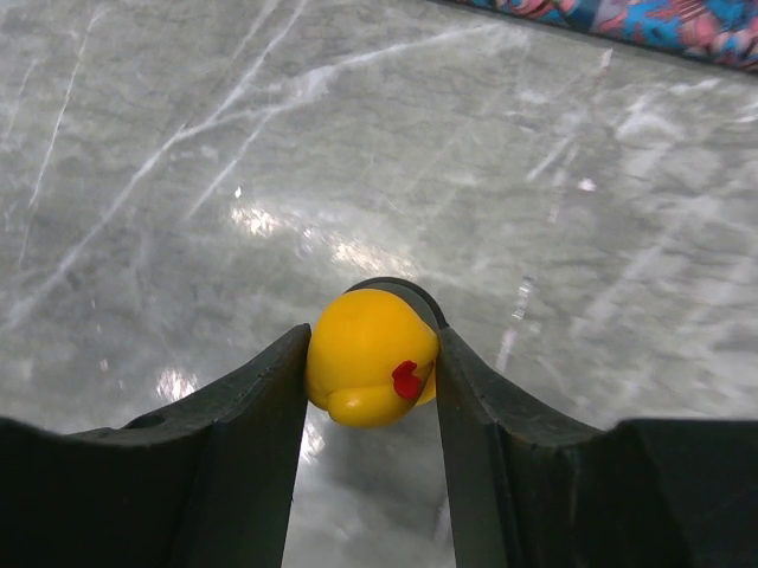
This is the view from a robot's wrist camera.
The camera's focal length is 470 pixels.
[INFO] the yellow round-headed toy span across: 35 mm
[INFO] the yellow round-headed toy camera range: 120 mm
